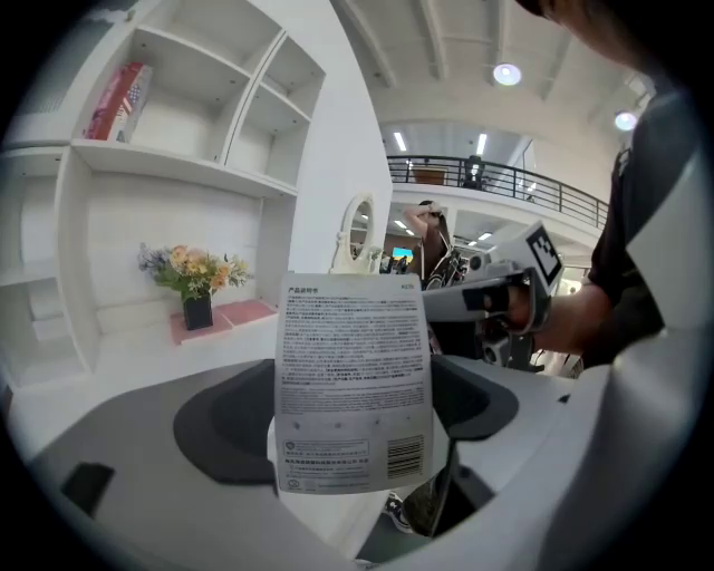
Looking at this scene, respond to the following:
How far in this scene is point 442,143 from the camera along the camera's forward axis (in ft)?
12.96

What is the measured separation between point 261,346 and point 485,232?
227.42 inches

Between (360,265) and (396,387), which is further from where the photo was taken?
(360,265)

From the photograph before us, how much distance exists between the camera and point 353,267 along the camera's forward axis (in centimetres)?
155.0

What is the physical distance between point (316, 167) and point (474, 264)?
3.574 ft

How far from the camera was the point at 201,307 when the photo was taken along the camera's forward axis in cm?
42.1

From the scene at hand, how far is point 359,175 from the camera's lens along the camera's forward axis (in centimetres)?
138.4

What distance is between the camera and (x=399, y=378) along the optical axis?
8.8 centimetres

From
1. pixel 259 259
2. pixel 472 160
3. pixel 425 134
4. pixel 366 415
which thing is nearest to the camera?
pixel 366 415

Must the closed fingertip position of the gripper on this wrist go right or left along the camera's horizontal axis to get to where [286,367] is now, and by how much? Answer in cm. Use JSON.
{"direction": "left", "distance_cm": 4.8}

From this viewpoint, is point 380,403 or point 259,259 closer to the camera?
point 380,403

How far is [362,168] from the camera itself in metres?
1.39

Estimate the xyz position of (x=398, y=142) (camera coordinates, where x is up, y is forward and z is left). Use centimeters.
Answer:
(446.4, 440.1, -137.3)

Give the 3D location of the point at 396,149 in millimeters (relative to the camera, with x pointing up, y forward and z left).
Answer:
(4477, 4796, -1383)

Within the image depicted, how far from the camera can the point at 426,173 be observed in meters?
3.69

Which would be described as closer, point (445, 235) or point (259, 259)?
point (259, 259)

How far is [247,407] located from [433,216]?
1412 millimetres

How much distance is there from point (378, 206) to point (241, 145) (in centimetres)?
163.1

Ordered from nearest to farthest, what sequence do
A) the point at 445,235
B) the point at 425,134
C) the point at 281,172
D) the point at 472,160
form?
the point at 281,172 < the point at 445,235 < the point at 472,160 < the point at 425,134

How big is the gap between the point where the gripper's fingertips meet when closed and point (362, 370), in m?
0.02

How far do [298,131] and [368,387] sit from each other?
0.86m

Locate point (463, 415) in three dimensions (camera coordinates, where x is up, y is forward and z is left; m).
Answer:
(-0.066, 0.061, -0.053)

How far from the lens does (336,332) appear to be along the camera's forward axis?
0.10 meters

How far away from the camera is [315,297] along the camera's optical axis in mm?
99

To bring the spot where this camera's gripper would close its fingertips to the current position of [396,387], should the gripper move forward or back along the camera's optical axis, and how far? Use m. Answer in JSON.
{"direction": "back", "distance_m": 0.024}

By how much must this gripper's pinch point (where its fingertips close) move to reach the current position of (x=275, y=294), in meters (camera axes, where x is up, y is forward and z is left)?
(-0.010, 0.603, 0.373)

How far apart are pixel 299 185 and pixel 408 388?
70.8cm
